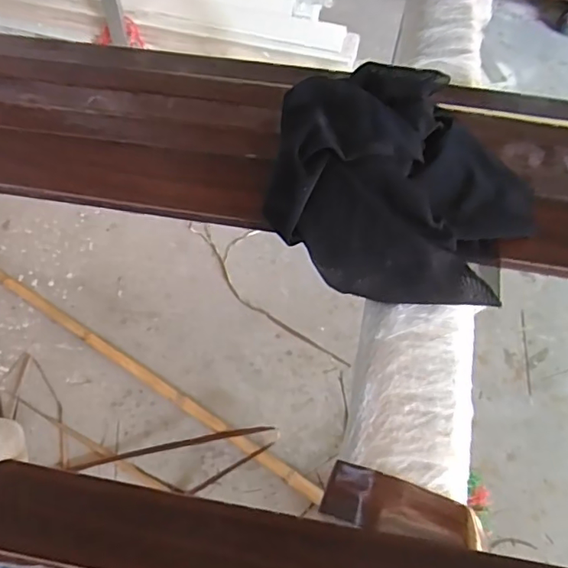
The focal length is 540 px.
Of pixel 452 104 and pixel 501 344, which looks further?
pixel 501 344

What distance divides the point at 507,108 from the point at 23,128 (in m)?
0.337

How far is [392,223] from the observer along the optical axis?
283mm

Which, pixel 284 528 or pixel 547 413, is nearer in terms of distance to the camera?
pixel 284 528

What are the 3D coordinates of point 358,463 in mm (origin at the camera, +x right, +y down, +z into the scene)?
(37, 89, 268)

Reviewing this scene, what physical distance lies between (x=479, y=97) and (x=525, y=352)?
1017 millimetres

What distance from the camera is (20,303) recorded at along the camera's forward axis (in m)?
1.328

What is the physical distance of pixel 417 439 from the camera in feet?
0.883

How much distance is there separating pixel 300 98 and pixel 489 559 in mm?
250

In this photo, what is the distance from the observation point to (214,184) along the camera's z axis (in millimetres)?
347

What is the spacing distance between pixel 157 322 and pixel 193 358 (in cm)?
14.8

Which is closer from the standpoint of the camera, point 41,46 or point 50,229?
point 41,46

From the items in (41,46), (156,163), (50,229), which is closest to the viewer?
(156,163)

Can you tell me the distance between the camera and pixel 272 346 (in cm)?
129.7

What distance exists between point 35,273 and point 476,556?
136.2 centimetres

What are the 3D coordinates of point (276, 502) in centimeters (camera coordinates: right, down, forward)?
(-1.6, 46.2, 114.2)

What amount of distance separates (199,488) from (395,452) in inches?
38.23

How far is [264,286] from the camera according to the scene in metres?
1.397

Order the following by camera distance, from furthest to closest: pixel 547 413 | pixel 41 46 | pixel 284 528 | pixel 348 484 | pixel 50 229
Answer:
pixel 50 229 → pixel 547 413 → pixel 41 46 → pixel 348 484 → pixel 284 528

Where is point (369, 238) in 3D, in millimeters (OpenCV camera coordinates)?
(46, -25, 293)

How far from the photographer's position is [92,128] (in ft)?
1.246

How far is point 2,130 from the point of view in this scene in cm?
37.9

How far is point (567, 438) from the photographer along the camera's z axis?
1159mm
